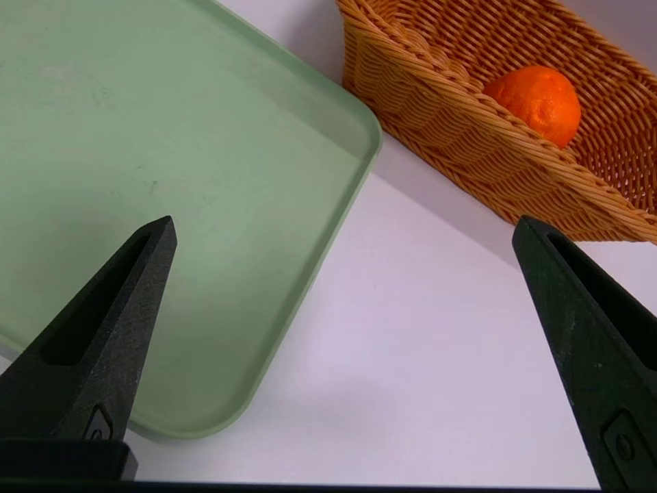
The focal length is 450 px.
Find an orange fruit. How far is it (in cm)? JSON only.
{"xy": [537, 103], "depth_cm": 31.0}
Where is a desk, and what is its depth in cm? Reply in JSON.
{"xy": [411, 356], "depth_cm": 27.9}
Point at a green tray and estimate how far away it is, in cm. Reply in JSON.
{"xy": [68, 136], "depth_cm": 25.5}
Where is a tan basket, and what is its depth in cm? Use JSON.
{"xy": [465, 158], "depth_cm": 33.1}
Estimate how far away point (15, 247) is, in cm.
22.0
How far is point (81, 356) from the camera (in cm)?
8.0
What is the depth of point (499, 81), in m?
0.330
